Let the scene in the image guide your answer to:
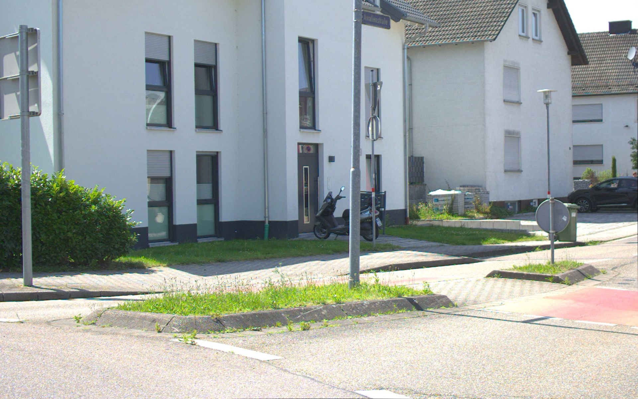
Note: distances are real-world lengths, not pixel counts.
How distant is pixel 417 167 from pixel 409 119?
162cm

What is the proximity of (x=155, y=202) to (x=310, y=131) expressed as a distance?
508cm

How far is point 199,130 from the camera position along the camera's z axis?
28469mm

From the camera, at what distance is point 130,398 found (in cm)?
794

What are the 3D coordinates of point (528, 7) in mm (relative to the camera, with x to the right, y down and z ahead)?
(8809, -7756, 47354)

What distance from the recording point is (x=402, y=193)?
3771 centimetres

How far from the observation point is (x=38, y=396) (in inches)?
311

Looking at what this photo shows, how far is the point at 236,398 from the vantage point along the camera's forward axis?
317 inches

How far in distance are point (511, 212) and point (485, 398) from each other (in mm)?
36161

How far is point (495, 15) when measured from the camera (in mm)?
45406

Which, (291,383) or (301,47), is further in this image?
(301,47)

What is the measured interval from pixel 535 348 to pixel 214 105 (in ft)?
67.6

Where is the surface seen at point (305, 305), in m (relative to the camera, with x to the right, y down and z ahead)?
(-0.13, 1.23, 12.87)

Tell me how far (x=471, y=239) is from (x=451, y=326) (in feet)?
58.2

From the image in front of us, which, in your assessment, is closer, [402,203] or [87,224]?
[87,224]

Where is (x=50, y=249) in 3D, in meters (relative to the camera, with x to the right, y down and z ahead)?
(-4.74, 0.95, 20.22)

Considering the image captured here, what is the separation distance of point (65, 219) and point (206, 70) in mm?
11236

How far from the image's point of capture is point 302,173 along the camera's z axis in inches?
1168

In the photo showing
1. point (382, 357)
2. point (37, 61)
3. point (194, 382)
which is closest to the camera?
point (194, 382)

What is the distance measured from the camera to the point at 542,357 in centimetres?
1047

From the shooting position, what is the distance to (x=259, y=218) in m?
30.1

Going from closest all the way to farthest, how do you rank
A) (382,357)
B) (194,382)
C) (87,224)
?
1. (194,382)
2. (382,357)
3. (87,224)

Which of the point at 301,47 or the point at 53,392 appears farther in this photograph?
the point at 301,47
